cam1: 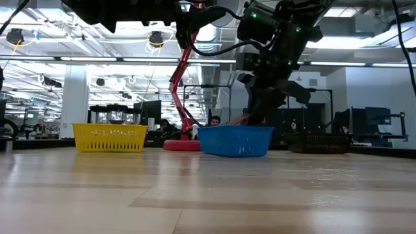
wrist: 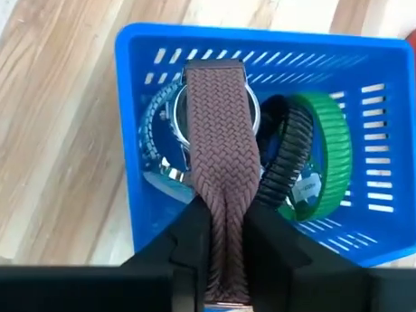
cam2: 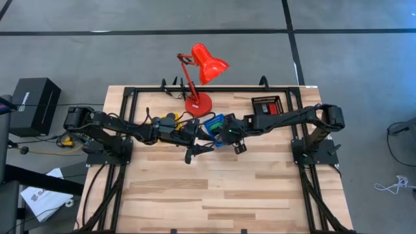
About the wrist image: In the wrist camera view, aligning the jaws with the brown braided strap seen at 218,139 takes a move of 0 cm left and 3 cm up.
